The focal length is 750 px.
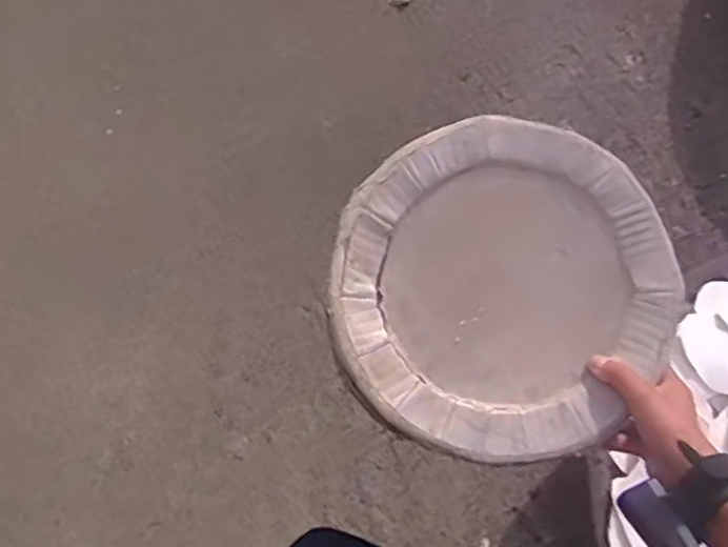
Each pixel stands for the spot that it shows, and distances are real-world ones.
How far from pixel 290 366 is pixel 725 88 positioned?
970mm

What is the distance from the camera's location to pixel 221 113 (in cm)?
155.8

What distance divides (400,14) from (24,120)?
814 mm

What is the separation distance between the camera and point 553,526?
1260mm

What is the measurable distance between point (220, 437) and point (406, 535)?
1.219 ft

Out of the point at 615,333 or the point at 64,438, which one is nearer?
the point at 615,333

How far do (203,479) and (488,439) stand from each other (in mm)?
834

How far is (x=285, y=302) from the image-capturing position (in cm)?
139.9

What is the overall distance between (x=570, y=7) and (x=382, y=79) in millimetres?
411

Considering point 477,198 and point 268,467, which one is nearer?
point 477,198

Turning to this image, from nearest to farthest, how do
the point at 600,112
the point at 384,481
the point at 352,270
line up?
the point at 352,270 → the point at 384,481 → the point at 600,112

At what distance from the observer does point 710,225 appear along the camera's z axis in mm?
1396

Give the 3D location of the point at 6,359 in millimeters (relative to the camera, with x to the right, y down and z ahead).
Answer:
(-664, 160, 1393)

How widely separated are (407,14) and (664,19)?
51.6cm

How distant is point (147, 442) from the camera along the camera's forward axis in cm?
134.4

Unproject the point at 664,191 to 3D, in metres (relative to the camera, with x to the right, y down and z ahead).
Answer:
(0.569, -0.155, 1.419)

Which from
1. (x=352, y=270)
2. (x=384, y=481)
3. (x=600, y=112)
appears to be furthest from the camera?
(x=600, y=112)

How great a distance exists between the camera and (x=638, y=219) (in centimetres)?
65.3

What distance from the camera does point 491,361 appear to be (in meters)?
0.65

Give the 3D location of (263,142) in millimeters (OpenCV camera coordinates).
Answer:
(-207, -270, 1546)

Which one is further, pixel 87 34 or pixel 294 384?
pixel 87 34

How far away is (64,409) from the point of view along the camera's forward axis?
136.4cm

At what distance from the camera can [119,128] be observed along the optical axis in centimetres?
154.7
